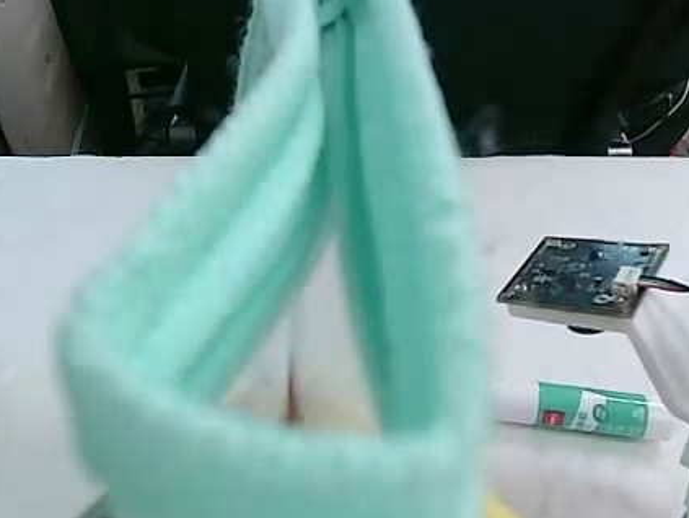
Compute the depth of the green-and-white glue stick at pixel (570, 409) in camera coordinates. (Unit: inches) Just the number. 13.0
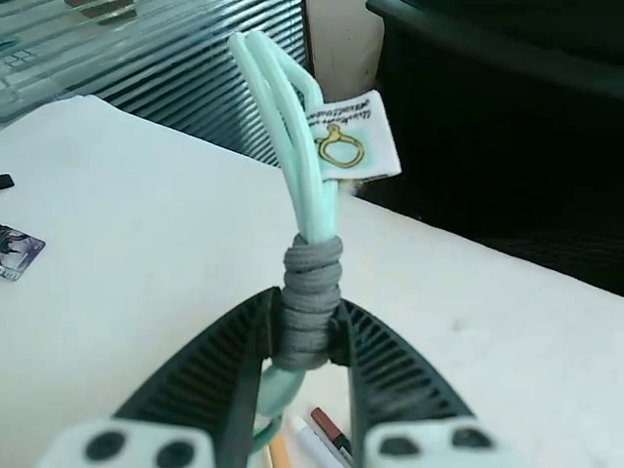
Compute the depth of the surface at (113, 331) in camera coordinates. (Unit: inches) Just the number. 14.5
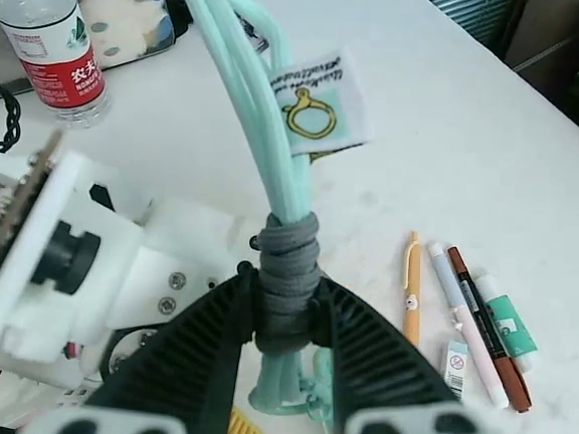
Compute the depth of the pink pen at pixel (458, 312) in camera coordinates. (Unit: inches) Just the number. 15.2
